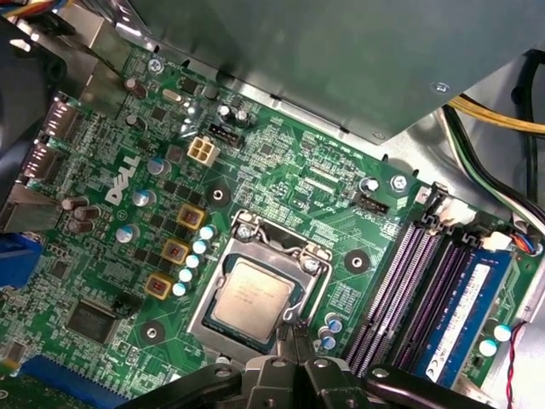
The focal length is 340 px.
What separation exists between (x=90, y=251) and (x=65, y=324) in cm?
3.7

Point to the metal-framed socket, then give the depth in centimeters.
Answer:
(256,233), 16.1 centimeters

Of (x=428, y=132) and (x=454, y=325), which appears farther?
(x=428, y=132)

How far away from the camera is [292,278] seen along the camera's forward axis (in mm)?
158

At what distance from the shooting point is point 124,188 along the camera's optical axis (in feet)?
0.541

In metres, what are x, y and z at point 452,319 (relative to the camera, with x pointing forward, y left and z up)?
(0.144, -0.078, -0.048)

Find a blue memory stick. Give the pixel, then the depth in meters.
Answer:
(464, 308), 0.141 meters

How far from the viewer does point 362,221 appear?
0.163m

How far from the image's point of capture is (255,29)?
11.7 centimetres

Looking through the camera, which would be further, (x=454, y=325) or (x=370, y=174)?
(x=370, y=174)

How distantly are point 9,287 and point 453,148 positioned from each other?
0.222 meters

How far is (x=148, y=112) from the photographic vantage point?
6.52 inches

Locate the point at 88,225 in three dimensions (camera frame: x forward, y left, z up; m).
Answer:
(0.161, 0.089, -0.008)

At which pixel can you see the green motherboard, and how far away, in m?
(281, 163), 0.164 m

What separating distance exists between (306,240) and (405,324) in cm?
6.1

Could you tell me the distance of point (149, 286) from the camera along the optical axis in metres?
0.158

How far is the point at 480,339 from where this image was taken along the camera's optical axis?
15.8 centimetres

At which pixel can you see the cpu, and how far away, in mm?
(249, 294), 158 mm

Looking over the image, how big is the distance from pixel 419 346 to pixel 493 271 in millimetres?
47

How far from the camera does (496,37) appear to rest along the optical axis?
7.0cm
